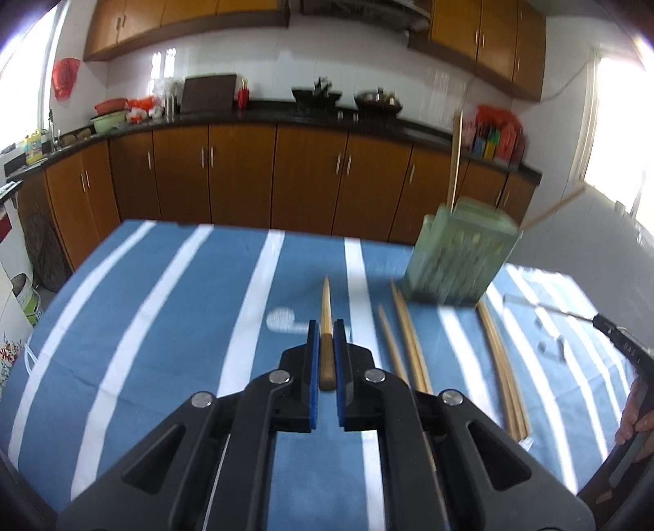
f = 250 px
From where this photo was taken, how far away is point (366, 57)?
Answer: 130.9 centimeters
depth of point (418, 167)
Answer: 130.9 centimeters
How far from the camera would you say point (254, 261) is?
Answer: 35.4 centimeters
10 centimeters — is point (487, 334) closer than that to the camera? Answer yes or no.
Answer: no
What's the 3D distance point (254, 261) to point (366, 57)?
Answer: 180.8 centimeters
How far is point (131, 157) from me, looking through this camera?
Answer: 107.6 centimeters
